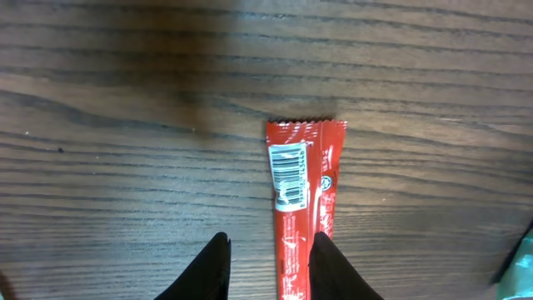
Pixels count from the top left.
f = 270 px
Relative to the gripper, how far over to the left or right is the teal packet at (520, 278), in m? Right 0.183m
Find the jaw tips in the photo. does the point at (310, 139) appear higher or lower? Higher
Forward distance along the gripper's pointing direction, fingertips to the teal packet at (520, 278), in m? 0.063m
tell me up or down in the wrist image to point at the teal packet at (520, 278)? Down
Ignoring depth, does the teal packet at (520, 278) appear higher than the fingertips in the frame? No
